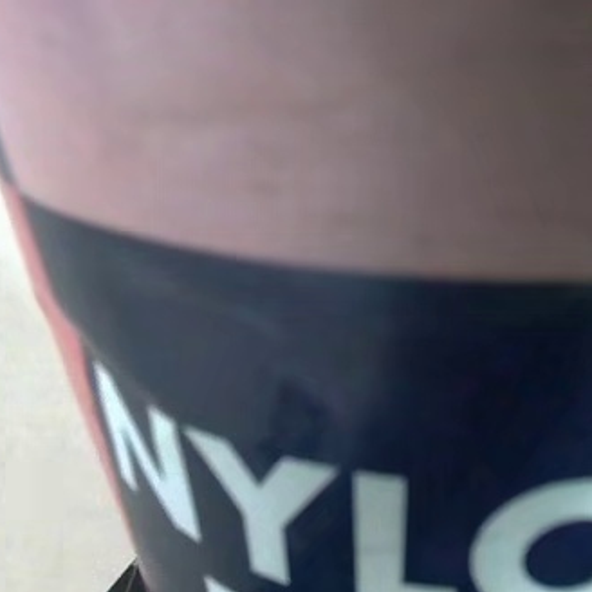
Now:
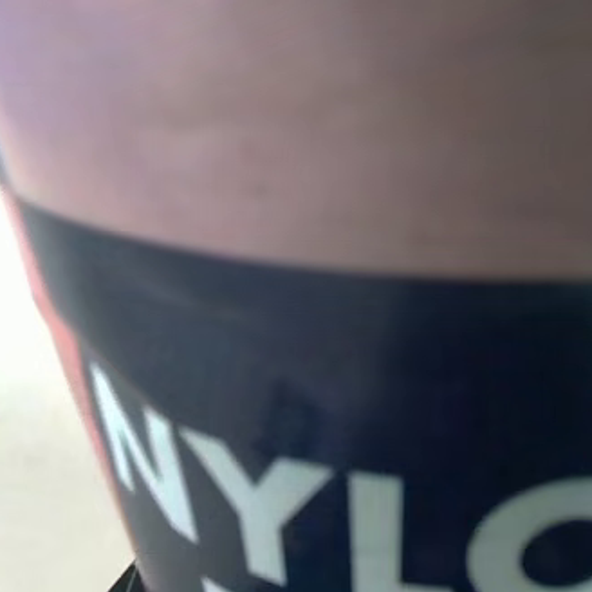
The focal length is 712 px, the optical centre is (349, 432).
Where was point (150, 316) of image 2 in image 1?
on the gripper
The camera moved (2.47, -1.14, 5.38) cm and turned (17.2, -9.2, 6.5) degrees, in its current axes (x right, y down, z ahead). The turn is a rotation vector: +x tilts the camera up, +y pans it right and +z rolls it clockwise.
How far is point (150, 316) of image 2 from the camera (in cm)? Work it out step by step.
In image 1: it moves with the camera, so can't triangulate
Estimated depth ≈ 4.7 cm
